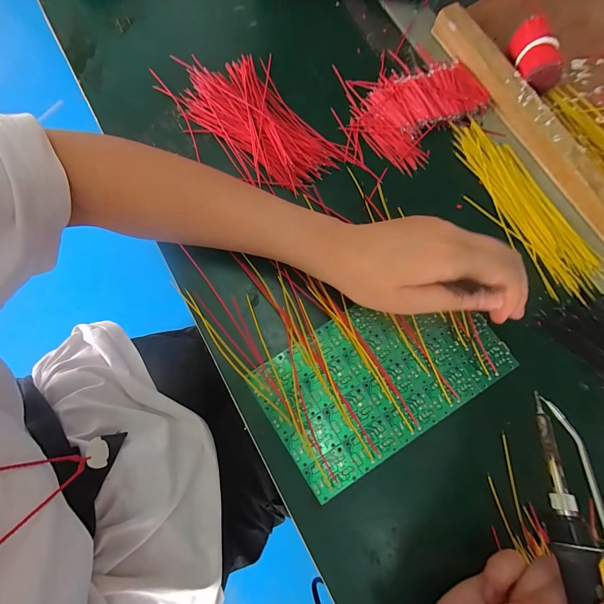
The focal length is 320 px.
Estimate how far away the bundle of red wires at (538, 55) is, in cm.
27.1
